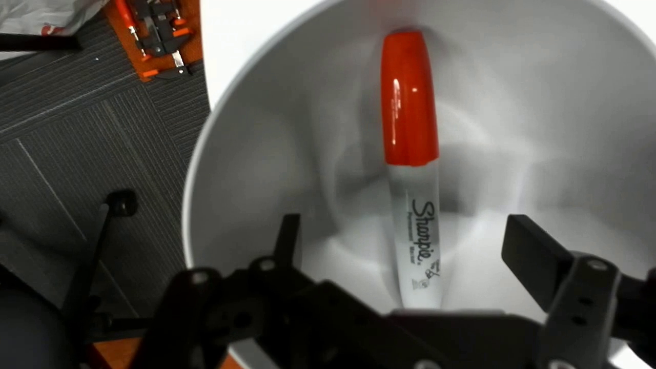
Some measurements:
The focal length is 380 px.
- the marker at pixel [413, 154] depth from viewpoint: 15.0 cm.
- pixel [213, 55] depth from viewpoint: 17.2 cm.
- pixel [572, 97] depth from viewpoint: 14.1 cm.
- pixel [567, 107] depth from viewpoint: 14.6 cm.
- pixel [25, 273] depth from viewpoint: 107.0 cm.
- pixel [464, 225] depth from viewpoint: 19.1 cm.
